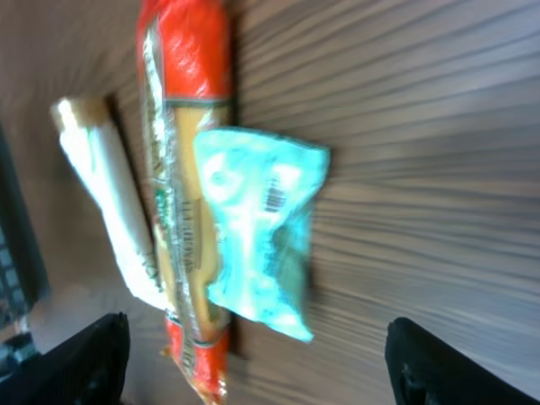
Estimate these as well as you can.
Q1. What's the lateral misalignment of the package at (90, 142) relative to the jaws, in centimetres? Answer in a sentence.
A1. For the fingers to line up with the package at (90, 142), the hand should shift 14.6 centimetres to the left.

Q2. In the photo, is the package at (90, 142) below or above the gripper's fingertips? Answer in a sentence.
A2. The package at (90, 142) appears above the gripper's fingertips in the photo.

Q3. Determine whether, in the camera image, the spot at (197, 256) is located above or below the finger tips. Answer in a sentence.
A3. In the camera image, the spot at (197, 256) is above the finger tips.

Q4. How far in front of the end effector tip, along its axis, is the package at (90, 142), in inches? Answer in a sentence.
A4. Moving straight along its axis, the tool tip reaches the level of the package at (90, 142) after 9.1 inches.

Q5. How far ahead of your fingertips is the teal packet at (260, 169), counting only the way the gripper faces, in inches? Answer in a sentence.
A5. Measured along the approach axis, the fingertips are short of the teal packet at (260, 169) by 4.8 inches.

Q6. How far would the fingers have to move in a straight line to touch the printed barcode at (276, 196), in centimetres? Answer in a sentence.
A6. The straight-line distance between the gripper tips and the printed barcode at (276, 196) is 11.4 centimetres.

